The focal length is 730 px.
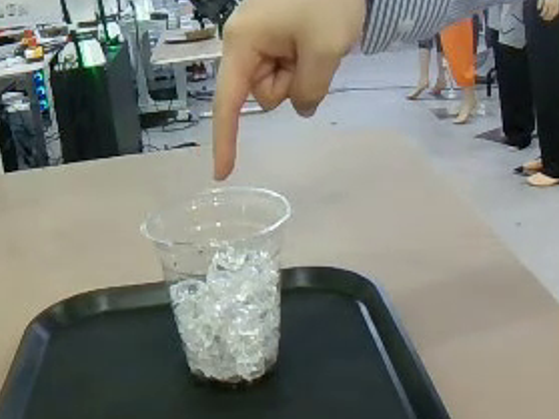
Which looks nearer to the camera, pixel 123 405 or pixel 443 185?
pixel 123 405

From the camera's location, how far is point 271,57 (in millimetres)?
418

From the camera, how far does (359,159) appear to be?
83.1 centimetres

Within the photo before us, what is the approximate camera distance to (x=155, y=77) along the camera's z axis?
441.7cm

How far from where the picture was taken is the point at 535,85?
10.528 ft

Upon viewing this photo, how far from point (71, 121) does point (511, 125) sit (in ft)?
7.447

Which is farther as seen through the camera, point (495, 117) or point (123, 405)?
point (495, 117)

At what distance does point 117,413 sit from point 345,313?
0.566 ft

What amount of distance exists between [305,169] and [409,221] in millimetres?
198

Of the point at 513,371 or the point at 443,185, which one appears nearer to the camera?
the point at 513,371

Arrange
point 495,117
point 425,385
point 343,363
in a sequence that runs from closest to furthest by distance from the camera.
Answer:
point 425,385 < point 343,363 < point 495,117

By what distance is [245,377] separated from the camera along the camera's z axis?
1.415ft

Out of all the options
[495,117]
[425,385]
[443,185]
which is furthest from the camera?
[495,117]

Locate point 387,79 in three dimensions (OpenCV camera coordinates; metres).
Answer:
(0.841, -0.986, 5.496)

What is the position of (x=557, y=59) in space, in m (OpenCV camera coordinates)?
(1.263, -0.665, 3.086)

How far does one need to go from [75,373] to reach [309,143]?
1.727 feet

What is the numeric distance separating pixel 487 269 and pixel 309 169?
1.019 feet

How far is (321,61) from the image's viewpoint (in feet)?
1.343

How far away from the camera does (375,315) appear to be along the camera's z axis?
487 millimetres

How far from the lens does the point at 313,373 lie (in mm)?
435

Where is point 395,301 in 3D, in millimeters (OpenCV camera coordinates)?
(83, 64, 512)

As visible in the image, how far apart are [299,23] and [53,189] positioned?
0.552 m

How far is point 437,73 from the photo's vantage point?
4823 mm
